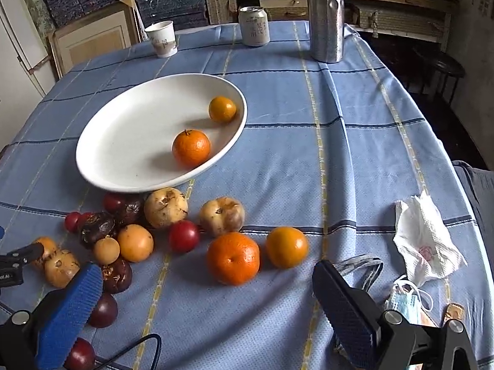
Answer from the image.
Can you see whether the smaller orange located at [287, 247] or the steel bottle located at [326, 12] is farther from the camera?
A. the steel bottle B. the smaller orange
A
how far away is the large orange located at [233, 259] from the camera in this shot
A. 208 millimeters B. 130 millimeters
A
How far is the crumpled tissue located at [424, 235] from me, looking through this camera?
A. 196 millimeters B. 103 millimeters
A
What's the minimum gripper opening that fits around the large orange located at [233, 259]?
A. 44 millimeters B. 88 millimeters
A
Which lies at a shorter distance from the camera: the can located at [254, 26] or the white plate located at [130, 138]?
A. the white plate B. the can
A
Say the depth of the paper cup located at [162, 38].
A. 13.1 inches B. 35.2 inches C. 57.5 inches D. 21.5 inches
D
